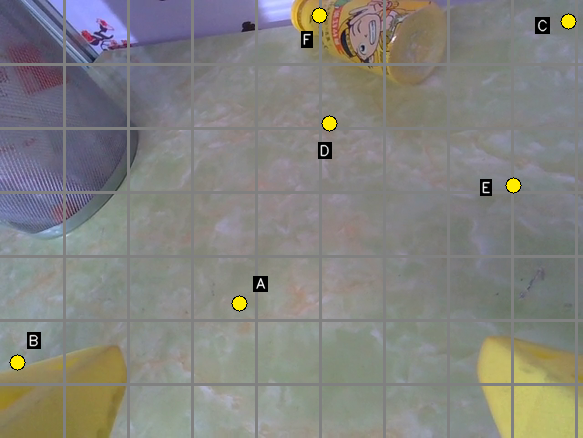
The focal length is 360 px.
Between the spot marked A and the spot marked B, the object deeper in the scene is the spot marked B.
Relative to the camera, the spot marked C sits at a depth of 0.320m.
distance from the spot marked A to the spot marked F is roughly 0.311m
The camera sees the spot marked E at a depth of 0.269m.
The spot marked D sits 0.371m from the camera.
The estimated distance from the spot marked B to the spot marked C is 0.640m.
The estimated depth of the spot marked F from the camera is 0.380m.
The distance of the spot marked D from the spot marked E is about 0.182m.
